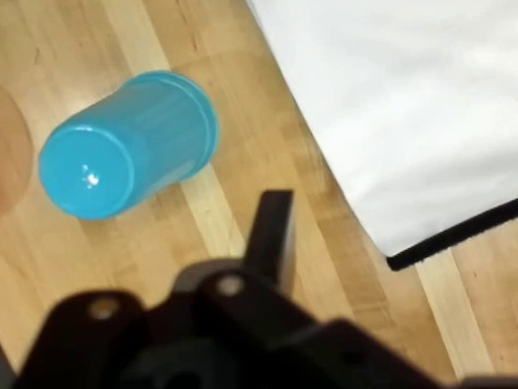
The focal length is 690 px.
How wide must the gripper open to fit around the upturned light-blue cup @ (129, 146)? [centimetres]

6.1 centimetres

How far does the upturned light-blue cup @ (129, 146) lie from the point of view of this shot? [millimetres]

346 millimetres

